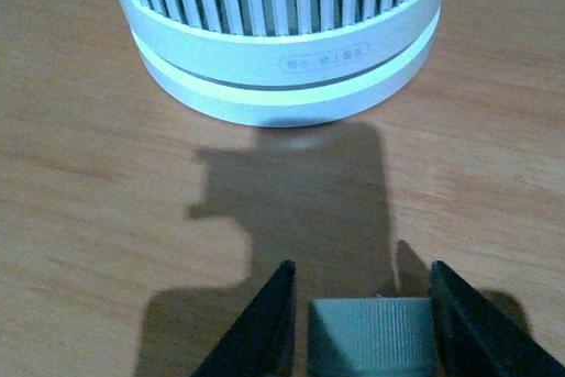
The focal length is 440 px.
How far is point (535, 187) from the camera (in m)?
0.144
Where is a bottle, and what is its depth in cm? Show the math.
Location: (373, 359)
Endpoints: (308, 367), (435, 367)
Apparent size = 435 - 308 = 127 px
Physical size ~ 2.6 cm
Depth = focal length * physical size / apparent size = 440 * 2.6 / 127 = 9.0 cm
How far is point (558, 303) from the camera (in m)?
0.124
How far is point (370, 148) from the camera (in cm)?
15.4
